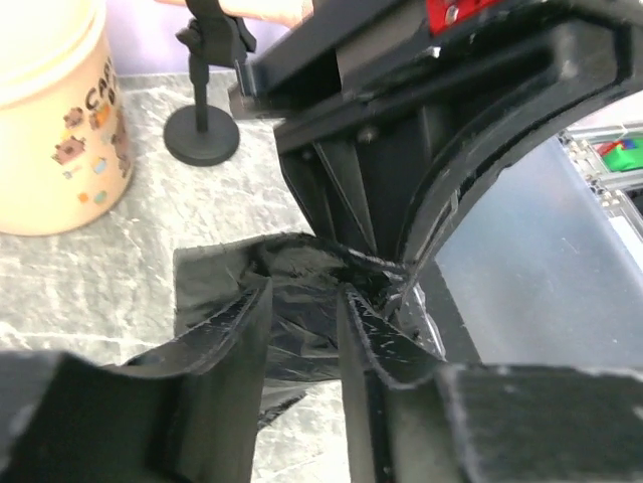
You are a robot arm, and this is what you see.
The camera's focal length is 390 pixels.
How much more distant from the viewpoint is point <622, 343> than point <66, 101>? Round it. Reply in plain English.
From the camera, point <622, 343> is more distant than point <66, 101> by 26 cm.
Now determine: point <434, 319> or point <290, 464>, which is farther from the camera? Reply in plain English.
Between point <434, 319> and point <290, 464>, the object deeper in the scene is point <434, 319>.
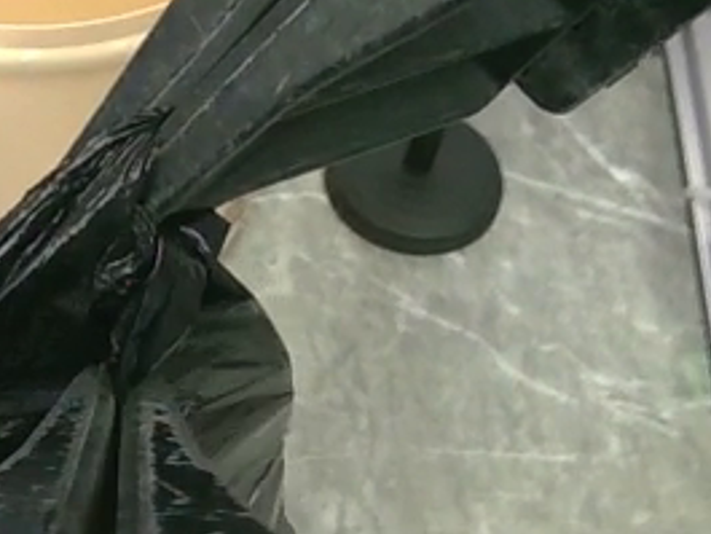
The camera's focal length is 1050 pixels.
How much more distant from the viewpoint is point <701, 218> than point <175, 210>? Round it. Reply in plain English.
From the camera, point <701, 218> is more distant than point <175, 210> by 56 cm.
Now determine: point <591, 170> or point <6, 1>, which is farther from the camera? Reply in plain English.
Between point <591, 170> and point <6, 1>, the object deeper in the scene is point <591, 170>.
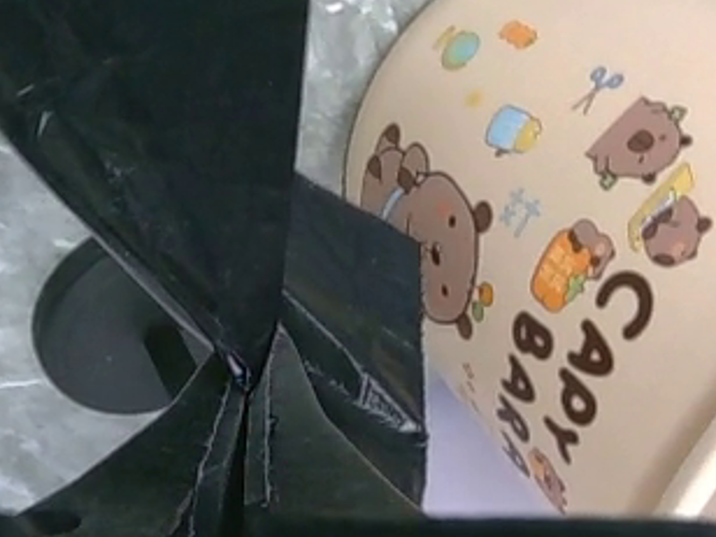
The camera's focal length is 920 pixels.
How much more distant from the viewpoint is point <49, 410> than point <566, 43>? Round it. Reply in plain English.
From the camera, point <49, 410> is more distant than point <566, 43> by 10 cm.
Now determine: point <677, 101> or point <212, 301>, which is farther from the camera? Reply in plain English.
Between point <677, 101> and point <212, 301>, the object deeper in the scene is point <677, 101>.
